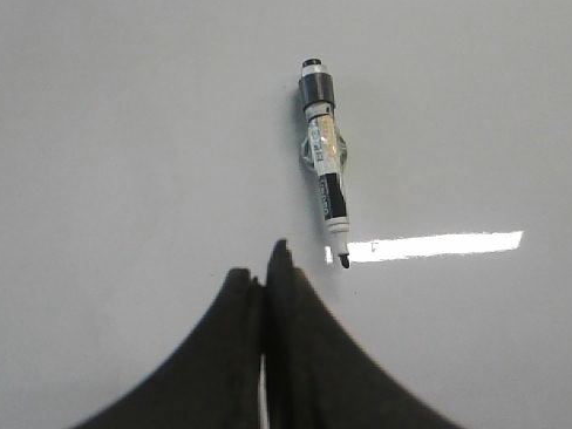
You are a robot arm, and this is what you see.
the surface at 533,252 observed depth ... 367 mm.
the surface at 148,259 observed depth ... 366 mm.
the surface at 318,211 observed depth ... 370 mm.
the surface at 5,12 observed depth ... 385 mm.
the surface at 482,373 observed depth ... 358 mm.
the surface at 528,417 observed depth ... 355 mm.
